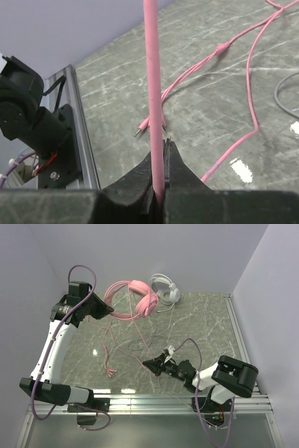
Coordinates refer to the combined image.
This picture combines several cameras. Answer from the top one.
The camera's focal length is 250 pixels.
closer to viewer the spot at (276, 102) vs the spot at (84, 157): the spot at (276, 102)
line length the spot at (126, 5) to the spot at (276, 102): 19in
3D distance between the spot at (186, 109) and the spot at (294, 143): 6in
the spot at (294, 143) distance to camera: 10in
greater camera distance (the spot at (126, 5), the spot at (186, 109)): the spot at (126, 5)
the spot at (29, 64) z distance from camera: 26in
the spot at (84, 157) ↔ the spot at (23, 201) distance: 15in
